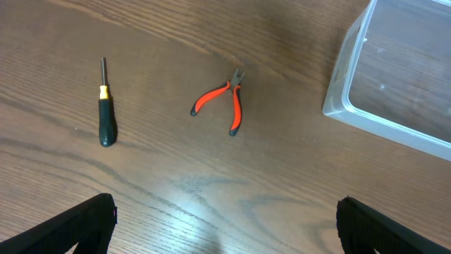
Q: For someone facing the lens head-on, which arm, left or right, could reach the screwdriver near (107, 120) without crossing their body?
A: right
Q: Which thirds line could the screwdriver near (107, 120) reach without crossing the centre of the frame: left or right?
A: left
